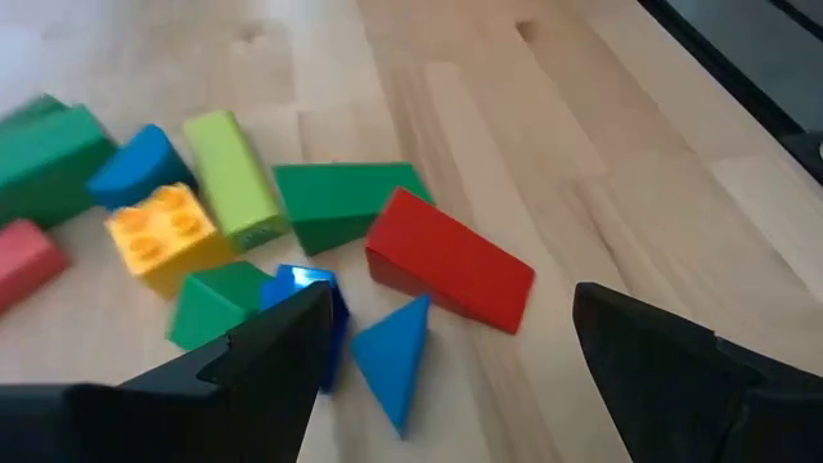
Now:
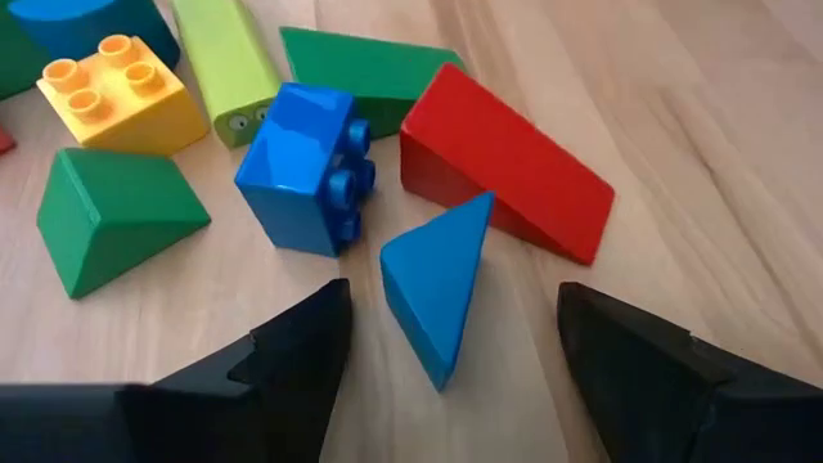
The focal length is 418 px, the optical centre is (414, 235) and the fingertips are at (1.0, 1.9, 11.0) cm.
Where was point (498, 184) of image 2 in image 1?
[441, 279]
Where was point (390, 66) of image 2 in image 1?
[359, 186]
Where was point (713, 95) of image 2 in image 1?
[614, 185]
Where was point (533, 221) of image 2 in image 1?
[468, 305]
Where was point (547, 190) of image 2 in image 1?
[479, 278]
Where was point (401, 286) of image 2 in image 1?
[366, 367]
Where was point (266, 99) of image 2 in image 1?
[266, 218]
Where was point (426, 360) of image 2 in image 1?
[389, 416]
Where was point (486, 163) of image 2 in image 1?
[431, 264]
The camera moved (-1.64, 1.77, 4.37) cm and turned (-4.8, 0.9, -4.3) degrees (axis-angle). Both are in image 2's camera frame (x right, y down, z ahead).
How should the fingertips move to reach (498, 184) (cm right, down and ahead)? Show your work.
In image 1: (441, 279)
Lens distortion: small
Without the rotation = (441, 279) rotated by (4.8, -0.9, 4.3) degrees = (432, 245)
Disparity in x = 432 - 498 = -66 px
Pixels from centre = 432 - 414 = 18 px
Depth = (focal length * move right - pixels from centre * move ahead) / disparity = (418 * (-1.64) - 18 * 4.37) / (-66) = (-685.52 - 78.66) / (-66) = -764.18 / (-66) = 11.6 cm
Right of the camera = (x - centre x) * depth / focal length = (498 - 414) * 11.6 / 418 = 2.3 cm
Down from the camera = (y - centre y) * depth / focal length = (184 - 235) * 11.6 / 418 = -1.4 cm
Offset = (right, down, depth) - fingertips = (2.3, -1.4, 11.6) - (1.0, 1.9, 11.0) = (1.3, -3.3, 0.6) cm
Is that point where the fingertips would close? no
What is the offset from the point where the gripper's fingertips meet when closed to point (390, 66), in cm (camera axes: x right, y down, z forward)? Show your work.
In image 1: (359, 186)
Lens distortion: small
Without the rotation = (359, 186) rotated by (4.8, -0.9, 4.3) degrees = (357, 146)
Disparity in y = 146 - 66 = 80 px
Pixels from centre = 146 - 235 = -89 px
Depth = (focal length * move down - pixels from centre * move ahead) / disparity = (418 * 1.77 - (-89) * 4.37) / 80 = (739.86 - (-388.93)) / 80 = 1128.79 / 80 = 14.1 cm
Right of the camera = (x - centre x) * depth / focal length = (390 - 414) * 14.1 / 418 = -0.8 cm
Down from the camera = (y - centre y) * depth / focal length = (66 - 235) * 14.1 / 418 = -5.7 cm
Offset = (right, down, depth) - fingertips = (-0.8, -5.7, 14.1) - (1.0, 1.9, 11.0) = (-1.8, -7.6, 3.1) cm
Is that point where the fingertips would close? no
